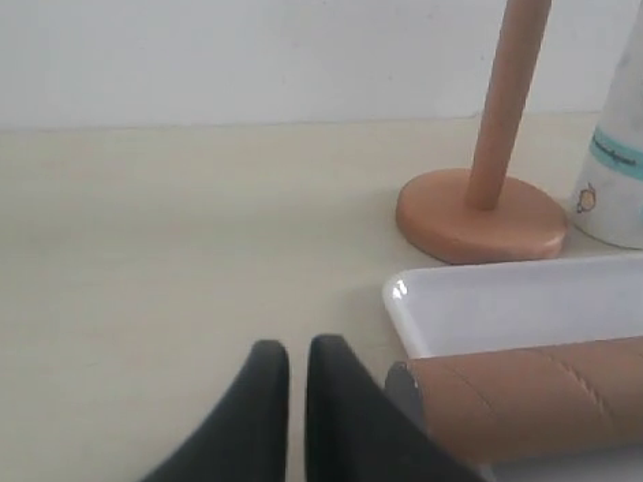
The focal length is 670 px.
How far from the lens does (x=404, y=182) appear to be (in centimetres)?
59.8

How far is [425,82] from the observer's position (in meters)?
0.701

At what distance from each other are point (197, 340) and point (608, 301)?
0.276m

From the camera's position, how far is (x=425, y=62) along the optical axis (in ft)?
2.257

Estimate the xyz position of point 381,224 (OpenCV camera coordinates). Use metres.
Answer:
(0.048, -0.013, 0.534)

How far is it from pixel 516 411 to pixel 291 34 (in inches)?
17.62

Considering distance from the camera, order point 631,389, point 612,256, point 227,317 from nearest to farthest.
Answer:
1. point 631,389
2. point 227,317
3. point 612,256

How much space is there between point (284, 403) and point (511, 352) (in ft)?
0.856

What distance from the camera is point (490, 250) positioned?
1.575ft

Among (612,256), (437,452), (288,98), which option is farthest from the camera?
(288,98)

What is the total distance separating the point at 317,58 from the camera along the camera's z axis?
25.89 inches

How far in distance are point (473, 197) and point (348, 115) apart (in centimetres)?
22.5

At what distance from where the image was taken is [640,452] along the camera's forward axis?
0.353 meters

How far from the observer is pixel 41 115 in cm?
62.6

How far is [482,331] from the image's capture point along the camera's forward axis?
1.402ft

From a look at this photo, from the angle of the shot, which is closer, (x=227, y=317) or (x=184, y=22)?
(x=227, y=317)

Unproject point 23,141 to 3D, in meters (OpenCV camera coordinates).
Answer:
(-0.277, -0.093, 0.618)

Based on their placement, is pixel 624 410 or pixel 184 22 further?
pixel 184 22

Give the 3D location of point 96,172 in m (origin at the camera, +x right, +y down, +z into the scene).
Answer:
(-0.195, -0.059, 0.575)

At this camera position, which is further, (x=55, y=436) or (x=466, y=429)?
(x=55, y=436)

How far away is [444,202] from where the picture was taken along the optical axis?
0.525 meters

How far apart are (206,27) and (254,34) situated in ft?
0.147

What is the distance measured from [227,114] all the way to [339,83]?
11.7cm
